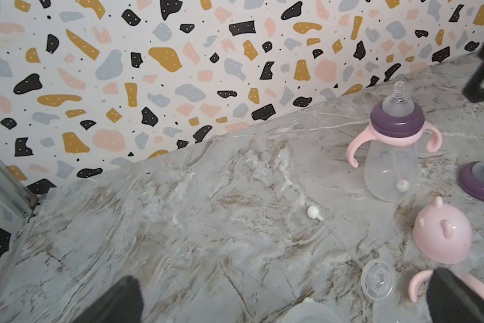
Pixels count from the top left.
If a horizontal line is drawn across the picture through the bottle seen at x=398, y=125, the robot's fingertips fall below it.
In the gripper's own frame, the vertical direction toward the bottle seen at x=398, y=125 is down.
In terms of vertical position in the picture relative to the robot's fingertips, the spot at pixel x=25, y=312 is further down.
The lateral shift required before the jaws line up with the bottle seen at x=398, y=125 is 150 mm to the right.
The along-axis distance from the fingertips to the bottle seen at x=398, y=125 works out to 256 mm.
